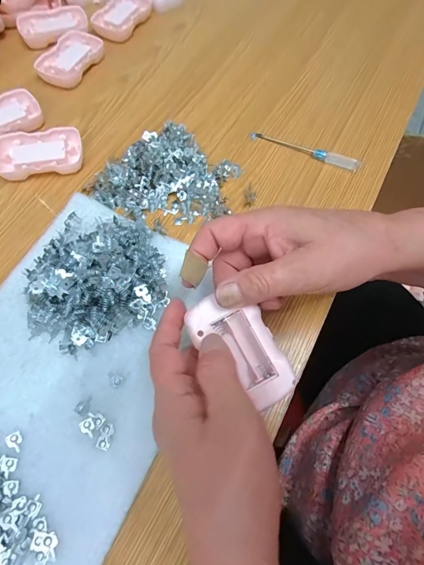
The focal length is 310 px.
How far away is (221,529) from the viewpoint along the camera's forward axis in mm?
147

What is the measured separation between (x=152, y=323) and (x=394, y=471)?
20.6 centimetres

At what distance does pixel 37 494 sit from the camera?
213 mm

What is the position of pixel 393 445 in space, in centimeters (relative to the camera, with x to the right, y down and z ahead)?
(13.6, 12.3, 23.7)

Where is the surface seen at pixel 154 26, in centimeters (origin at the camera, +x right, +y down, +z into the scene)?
(-8.1, -36.2, 45.0)

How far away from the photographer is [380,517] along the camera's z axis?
8.20 inches

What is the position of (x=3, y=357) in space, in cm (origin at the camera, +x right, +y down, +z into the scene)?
(-16.9, 6.1, 24.9)

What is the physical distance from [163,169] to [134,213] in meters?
0.054

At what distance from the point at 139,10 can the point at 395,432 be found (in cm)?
58.9

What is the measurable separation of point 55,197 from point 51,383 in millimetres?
191

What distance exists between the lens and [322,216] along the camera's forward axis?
0.205 meters

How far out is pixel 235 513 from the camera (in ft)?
0.484

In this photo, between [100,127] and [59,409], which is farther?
[100,127]

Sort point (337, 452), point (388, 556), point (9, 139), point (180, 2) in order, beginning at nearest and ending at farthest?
point (388, 556), point (337, 452), point (9, 139), point (180, 2)

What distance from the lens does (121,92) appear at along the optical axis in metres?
0.394

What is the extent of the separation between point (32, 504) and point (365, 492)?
236 mm

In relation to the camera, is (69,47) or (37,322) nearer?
(37,322)

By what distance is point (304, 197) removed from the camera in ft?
1.151

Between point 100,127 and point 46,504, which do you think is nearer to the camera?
point 46,504

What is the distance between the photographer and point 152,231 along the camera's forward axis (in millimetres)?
299

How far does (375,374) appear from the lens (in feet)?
1.077

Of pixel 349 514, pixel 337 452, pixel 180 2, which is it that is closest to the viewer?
pixel 349 514

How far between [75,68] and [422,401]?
1.655 ft
